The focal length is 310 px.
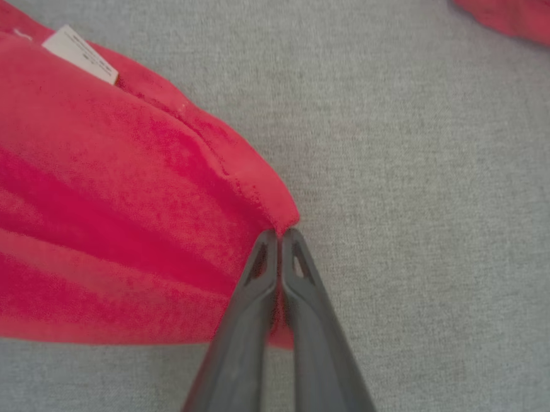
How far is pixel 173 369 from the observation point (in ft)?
0.41

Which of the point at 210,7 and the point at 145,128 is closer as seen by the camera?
the point at 145,128

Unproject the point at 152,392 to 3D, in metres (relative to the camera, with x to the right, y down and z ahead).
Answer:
(-0.051, 0.077, 0.123)

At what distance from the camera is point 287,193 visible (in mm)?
133

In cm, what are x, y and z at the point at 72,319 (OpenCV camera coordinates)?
(-8.6, 4.8, 13.0)

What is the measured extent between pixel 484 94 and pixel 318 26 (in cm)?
9.5

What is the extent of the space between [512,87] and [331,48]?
0.10 meters

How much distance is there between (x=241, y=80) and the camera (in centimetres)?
15.9

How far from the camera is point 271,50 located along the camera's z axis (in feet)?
0.54

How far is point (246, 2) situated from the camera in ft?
0.57

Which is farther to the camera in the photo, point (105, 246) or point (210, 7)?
point (210, 7)

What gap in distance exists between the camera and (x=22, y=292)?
0.431 feet

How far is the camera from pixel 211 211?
137 millimetres

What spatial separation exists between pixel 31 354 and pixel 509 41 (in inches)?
11.20

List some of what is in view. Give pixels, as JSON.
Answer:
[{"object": "white label", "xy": [79, 55]}]

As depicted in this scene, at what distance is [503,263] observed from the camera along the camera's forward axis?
137mm

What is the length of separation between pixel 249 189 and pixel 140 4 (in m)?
0.12
